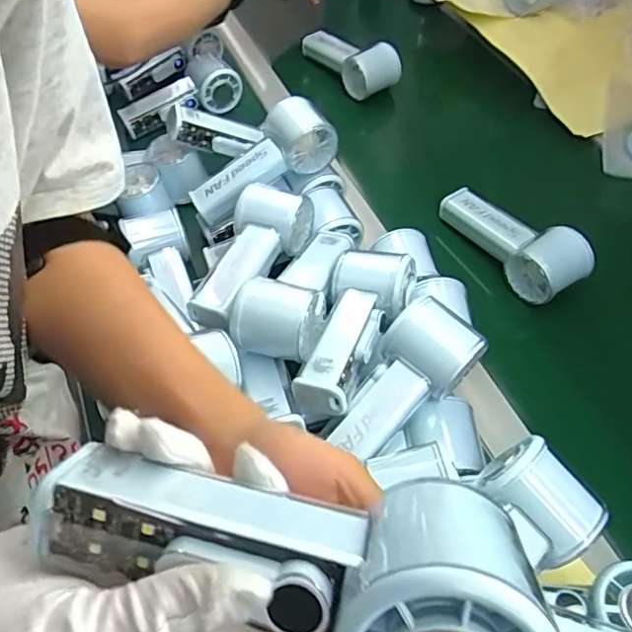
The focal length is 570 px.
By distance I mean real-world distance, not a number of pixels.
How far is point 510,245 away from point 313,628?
0.458 meters

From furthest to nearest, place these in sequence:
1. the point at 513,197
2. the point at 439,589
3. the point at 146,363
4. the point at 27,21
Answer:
the point at 513,197, the point at 146,363, the point at 27,21, the point at 439,589

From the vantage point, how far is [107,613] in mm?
148

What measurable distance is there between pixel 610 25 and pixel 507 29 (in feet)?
0.481

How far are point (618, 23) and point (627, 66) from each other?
0.063 meters

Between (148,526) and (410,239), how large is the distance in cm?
41.1

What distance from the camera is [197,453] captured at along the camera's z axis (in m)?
0.200

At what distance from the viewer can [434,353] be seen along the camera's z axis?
1.326 feet

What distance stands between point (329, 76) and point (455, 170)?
224 millimetres

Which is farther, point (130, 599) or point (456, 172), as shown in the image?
point (456, 172)

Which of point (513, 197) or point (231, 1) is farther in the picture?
point (513, 197)

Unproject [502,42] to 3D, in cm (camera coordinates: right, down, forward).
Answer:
(23.4, -34.6, 72.5)

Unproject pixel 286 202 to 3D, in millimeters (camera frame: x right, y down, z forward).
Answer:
(-26, -99, 494)

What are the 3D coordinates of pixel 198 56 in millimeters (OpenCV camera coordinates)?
(-154, -339, 729)

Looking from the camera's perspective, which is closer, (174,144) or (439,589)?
(439,589)

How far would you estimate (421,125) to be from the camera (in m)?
0.888

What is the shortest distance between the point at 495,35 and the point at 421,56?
184mm

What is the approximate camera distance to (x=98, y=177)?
31.8 cm

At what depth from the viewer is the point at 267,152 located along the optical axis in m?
0.545

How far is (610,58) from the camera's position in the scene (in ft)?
2.394

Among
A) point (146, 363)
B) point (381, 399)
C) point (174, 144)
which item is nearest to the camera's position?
point (146, 363)

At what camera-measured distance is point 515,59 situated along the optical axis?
70.8cm

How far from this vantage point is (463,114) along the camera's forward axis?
81.9 cm
